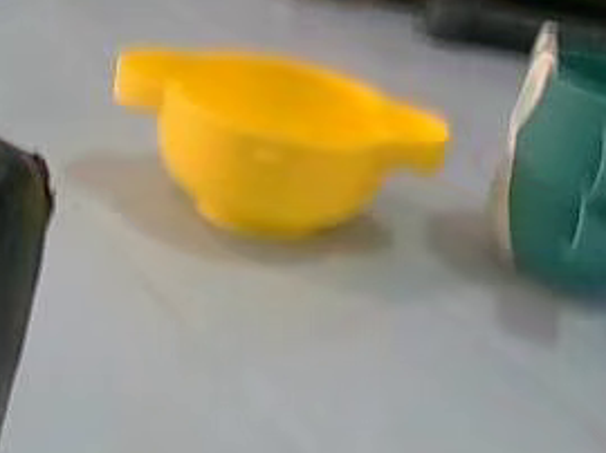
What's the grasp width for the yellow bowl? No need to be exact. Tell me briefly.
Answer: Something like 116 millimeters.
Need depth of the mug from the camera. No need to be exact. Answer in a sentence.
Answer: The camera is 340 millimeters from the mug.
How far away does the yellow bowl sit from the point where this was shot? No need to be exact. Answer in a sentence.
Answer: That's 341 millimeters.
